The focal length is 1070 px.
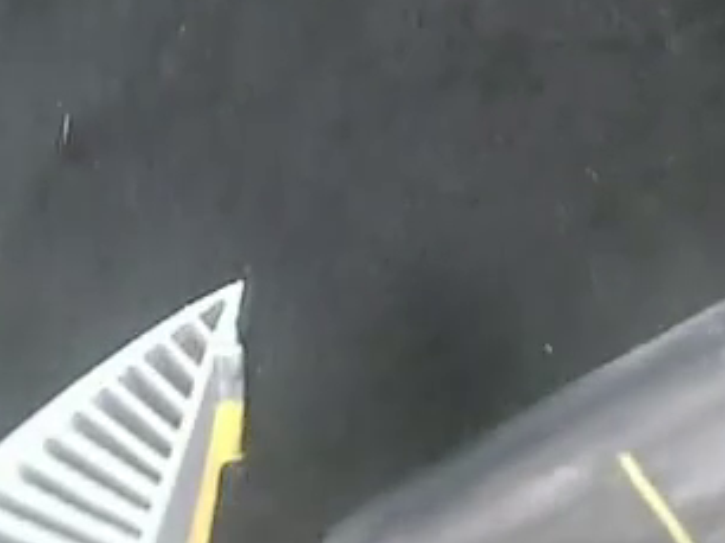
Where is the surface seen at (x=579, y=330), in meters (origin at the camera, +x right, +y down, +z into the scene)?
(0.035, 0.009, 0.174)

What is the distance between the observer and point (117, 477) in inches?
4.09

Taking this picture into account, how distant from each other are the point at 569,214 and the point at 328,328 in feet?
0.141

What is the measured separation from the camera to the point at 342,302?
0.174 m

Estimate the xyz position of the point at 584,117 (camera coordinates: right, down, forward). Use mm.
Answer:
(36, -25, 171)

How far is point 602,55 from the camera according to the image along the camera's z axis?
0.558ft

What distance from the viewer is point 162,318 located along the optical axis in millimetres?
174

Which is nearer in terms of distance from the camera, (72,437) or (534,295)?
(72,437)

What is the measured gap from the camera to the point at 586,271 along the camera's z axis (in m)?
0.173

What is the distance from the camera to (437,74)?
0.171 metres

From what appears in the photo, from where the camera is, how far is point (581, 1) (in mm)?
169

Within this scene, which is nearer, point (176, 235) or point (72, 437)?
point (72, 437)

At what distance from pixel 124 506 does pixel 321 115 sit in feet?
0.280

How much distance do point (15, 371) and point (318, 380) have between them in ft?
0.158

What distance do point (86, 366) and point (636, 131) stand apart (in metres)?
0.096

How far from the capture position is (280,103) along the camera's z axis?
17.1cm

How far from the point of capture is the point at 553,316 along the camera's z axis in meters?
0.174

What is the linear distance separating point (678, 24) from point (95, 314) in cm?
10.4

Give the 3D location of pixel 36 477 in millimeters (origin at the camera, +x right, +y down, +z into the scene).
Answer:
(-30, 19, 102)

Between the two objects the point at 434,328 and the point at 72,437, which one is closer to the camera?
the point at 72,437

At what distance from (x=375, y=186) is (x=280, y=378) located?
0.112ft
